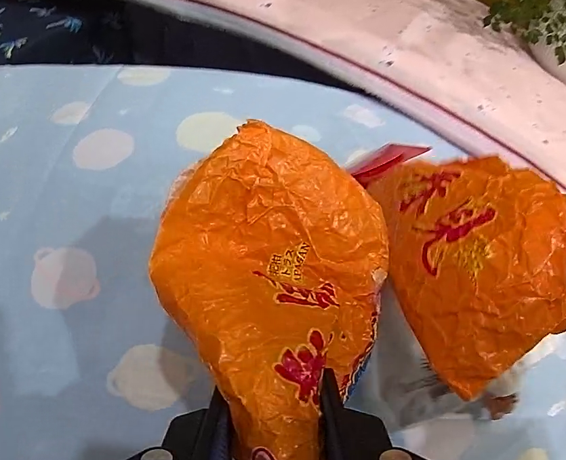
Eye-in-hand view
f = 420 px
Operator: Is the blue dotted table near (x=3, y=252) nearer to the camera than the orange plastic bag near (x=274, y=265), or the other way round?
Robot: The orange plastic bag.
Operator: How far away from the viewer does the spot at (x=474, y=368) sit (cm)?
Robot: 12.9 cm.
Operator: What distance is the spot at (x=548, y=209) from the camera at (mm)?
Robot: 127 mm.
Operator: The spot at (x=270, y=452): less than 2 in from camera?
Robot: No.
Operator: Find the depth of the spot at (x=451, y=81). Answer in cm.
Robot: 38.7 cm.
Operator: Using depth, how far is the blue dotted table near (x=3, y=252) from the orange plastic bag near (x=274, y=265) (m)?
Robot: 0.187 m.
